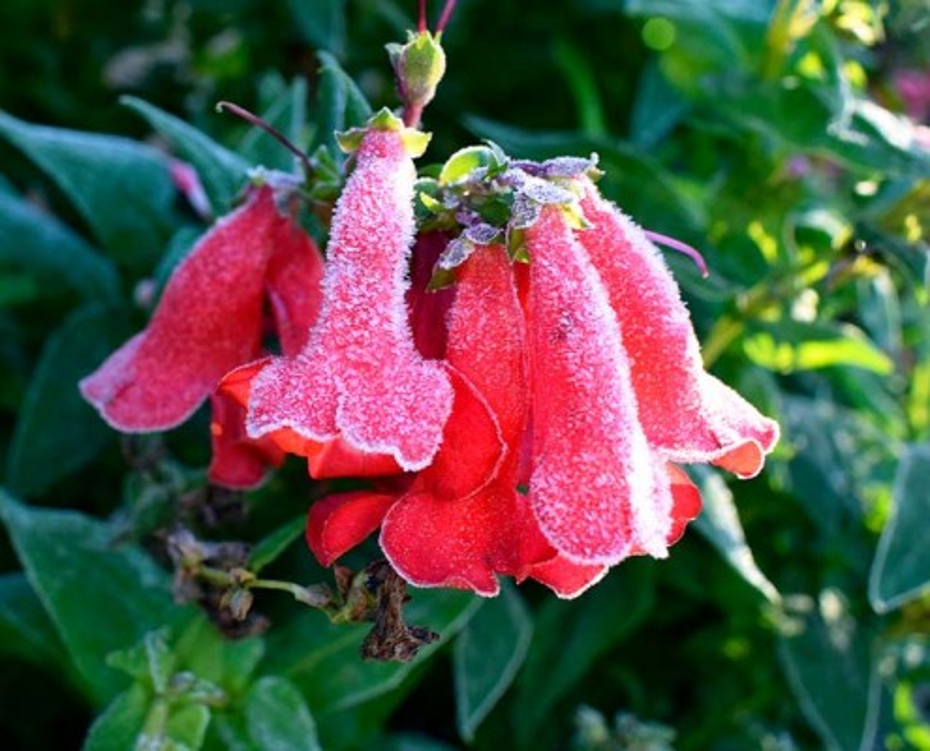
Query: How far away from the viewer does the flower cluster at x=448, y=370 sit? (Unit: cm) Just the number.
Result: 20
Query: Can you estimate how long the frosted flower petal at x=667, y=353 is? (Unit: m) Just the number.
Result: 0.03
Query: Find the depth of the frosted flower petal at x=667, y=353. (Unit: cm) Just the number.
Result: 20
